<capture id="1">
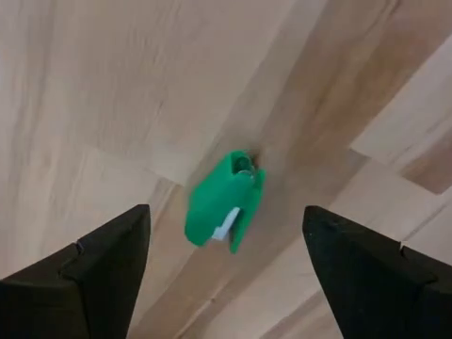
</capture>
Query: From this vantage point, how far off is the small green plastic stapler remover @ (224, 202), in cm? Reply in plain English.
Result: 11.1 cm, roughly.
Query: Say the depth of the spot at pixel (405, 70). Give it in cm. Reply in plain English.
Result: Close to 10.3 cm.
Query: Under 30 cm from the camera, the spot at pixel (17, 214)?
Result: yep
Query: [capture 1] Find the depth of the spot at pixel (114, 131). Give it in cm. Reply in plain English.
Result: Depth: 11.5 cm.
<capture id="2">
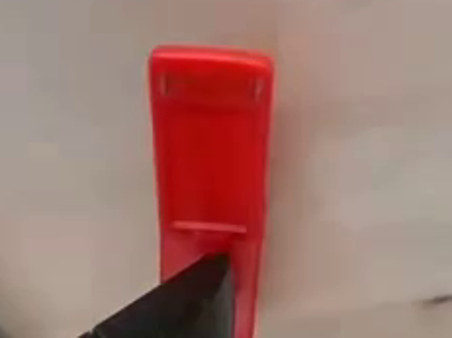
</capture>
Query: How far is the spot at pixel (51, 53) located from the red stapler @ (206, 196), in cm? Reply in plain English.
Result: roughly 3.9 cm
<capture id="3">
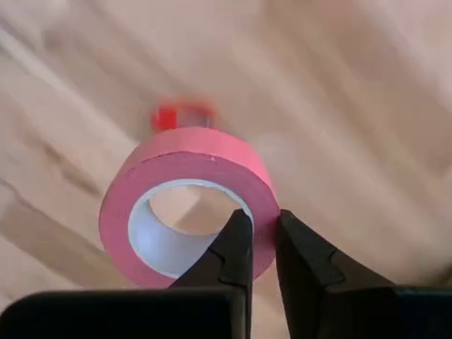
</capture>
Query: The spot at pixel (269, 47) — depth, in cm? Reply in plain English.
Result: Looks like 19.3 cm.
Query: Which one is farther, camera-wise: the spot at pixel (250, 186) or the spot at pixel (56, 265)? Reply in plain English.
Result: I think the spot at pixel (56, 265).
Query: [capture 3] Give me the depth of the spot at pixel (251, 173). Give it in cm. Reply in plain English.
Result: 9.1 cm from the camera.
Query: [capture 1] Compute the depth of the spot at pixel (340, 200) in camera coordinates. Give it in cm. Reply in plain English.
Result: Close to 13.0 cm.
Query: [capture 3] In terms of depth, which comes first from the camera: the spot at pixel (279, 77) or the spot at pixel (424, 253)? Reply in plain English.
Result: That would be the spot at pixel (279, 77).
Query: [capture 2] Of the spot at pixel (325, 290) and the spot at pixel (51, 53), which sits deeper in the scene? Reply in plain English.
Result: Farther: the spot at pixel (325, 290)
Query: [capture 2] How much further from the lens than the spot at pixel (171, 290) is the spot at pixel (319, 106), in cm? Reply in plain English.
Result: 2.8 cm behind.
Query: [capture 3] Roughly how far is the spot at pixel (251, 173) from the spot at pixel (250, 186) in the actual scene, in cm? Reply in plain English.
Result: 0.5 cm or so.
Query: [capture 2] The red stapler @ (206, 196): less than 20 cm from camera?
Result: yep
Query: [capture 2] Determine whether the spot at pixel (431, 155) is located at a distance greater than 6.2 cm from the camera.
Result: yep
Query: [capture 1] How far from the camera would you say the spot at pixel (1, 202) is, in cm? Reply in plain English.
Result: 13.5 cm from the camera.
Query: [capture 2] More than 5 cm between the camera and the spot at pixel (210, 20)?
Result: yep
